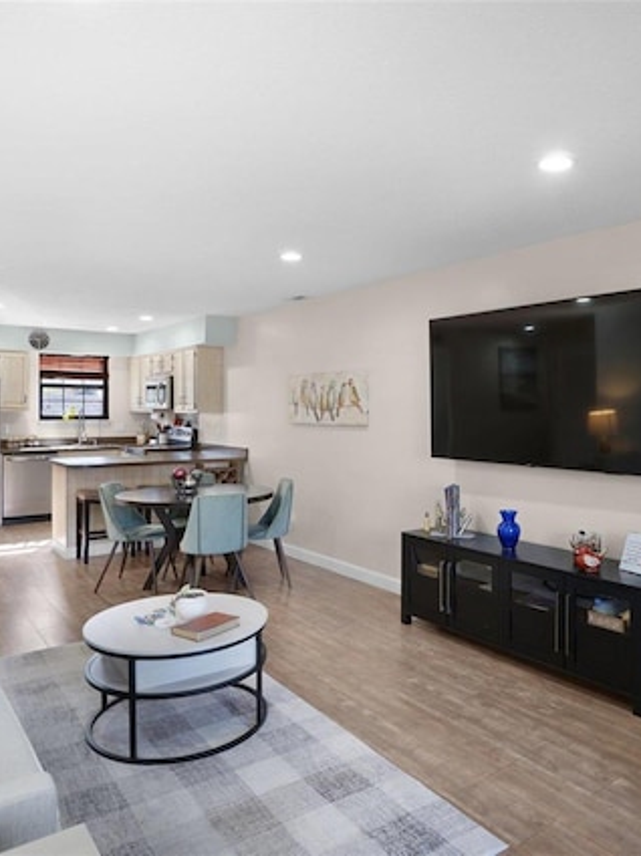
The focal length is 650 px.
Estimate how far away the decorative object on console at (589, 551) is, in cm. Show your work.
Edges: (585, 530), (585, 573)
Actual size ≈ 23.0 cm
Size in the image = 573 − 530 = 43 px
Distance = focal length × actual size ÷ size in the image = 650 × 23.0 ÷ 43 = 347.7 cm
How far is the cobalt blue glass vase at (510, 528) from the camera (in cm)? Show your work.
Edges: (508, 508), (508, 553)
Actual size ≈ 26.7 cm
Size in the image = 553 − 508 = 45 px
Distance = focal length × actual size ÷ size in the image = 650 × 26.7 ÷ 45 = 385.7 cm
